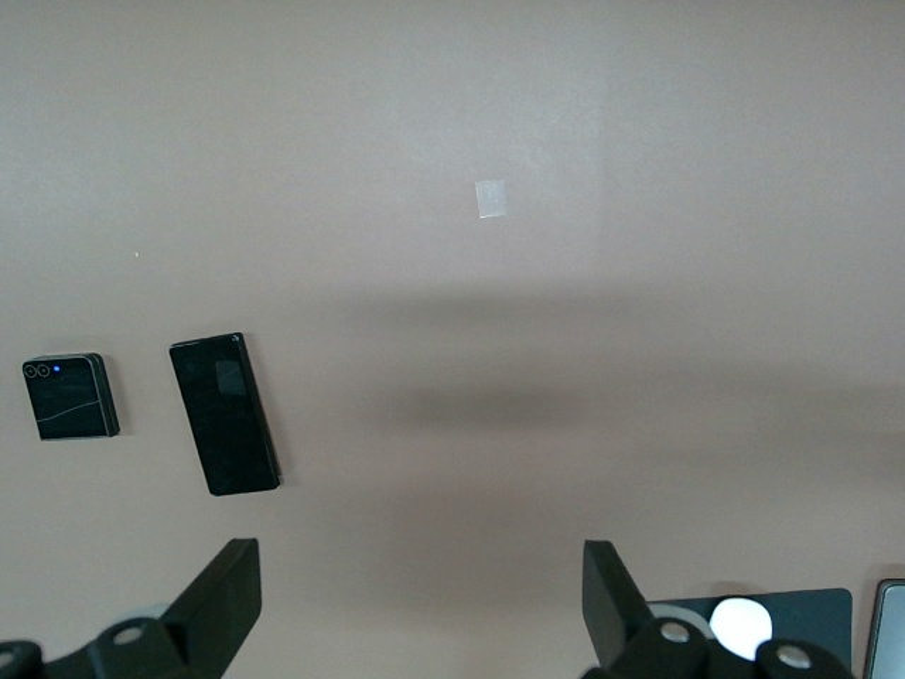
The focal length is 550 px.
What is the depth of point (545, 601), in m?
0.551
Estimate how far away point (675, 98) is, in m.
0.434
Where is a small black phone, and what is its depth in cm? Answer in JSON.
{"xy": [69, 398], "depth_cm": 52.6}
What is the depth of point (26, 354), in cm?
53.3
